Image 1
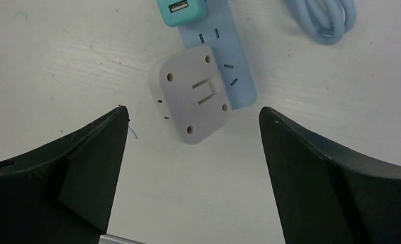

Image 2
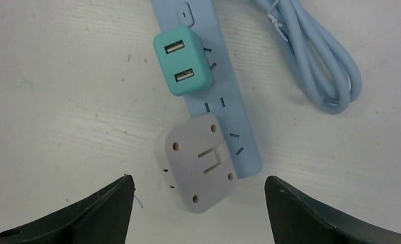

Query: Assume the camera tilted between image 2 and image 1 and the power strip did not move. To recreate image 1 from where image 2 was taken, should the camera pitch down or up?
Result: down
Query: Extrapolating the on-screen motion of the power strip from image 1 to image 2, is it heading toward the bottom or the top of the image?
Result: the bottom
